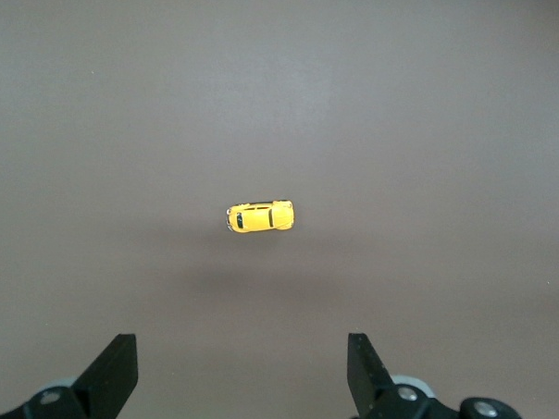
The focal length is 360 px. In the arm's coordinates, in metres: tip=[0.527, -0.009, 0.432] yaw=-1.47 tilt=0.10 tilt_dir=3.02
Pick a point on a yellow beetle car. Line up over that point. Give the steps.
Yellow beetle car: at (261, 215)
Going straight down, the gripper lands at: (265, 195)
Gap right in the image ≈ -0.006 m
Gap up in the image ≈ -0.028 m
Image right, in the arm's axes = (cos(yaw), sin(yaw)) = (cos(-1.47), sin(-1.47)) = (0.101, -0.995)
Image up, in the arm's axes = (-sin(yaw), cos(yaw)) = (0.995, 0.101)
Move = gap right * image right + gap up * image up = -0.006 * (0.101, -0.995) + (-0.028) * (0.995, 0.101) = (-0.028, 0.003) m
Target = tip + move = (0.527, -0.009) + (-0.028, 0.003) = (0.499, -0.006) m
Distance to move = sqrt((-0.028)^2 + 0.003^2) = 0.028 m
Lined up before the move (within 0.02 m)? 0.028 >= 0.02, so no
